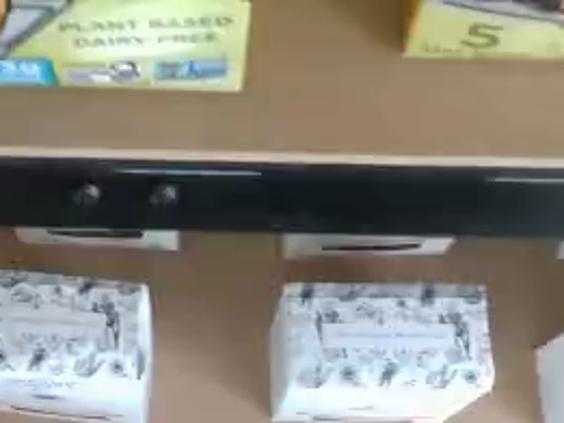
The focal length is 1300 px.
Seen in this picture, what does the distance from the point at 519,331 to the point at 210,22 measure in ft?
2.356

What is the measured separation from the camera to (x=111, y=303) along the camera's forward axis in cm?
78.1

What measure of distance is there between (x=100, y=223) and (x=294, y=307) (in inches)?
16.70

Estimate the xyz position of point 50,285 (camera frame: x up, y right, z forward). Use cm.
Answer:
(-4.5, -14.0, 78.3)

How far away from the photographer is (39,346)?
772mm

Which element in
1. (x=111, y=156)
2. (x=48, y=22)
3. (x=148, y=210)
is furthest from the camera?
(x=148, y=210)

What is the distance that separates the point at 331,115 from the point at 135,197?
0.059 meters

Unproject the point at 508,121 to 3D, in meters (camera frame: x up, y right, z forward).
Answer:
(0.022, 0.055, 0.330)

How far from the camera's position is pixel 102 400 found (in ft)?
2.736

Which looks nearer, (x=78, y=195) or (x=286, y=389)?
(x=78, y=195)

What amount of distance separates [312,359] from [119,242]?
244 mm

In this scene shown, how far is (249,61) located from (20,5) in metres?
0.069

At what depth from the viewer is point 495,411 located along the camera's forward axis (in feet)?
3.153

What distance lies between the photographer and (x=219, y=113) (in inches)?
12.85

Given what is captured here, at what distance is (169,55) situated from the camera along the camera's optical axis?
1.005ft

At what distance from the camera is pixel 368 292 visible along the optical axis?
31.29 inches

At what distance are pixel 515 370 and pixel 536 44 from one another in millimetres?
671

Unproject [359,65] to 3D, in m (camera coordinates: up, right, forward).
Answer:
(0.037, 0.019, 0.332)

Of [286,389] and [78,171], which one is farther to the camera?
[286,389]

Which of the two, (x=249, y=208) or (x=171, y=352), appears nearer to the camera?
(x=249, y=208)

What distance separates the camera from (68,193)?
1.137ft

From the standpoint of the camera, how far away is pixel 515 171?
336 millimetres

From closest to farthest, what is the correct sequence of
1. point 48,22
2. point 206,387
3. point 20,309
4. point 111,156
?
point 48,22 → point 111,156 → point 20,309 → point 206,387
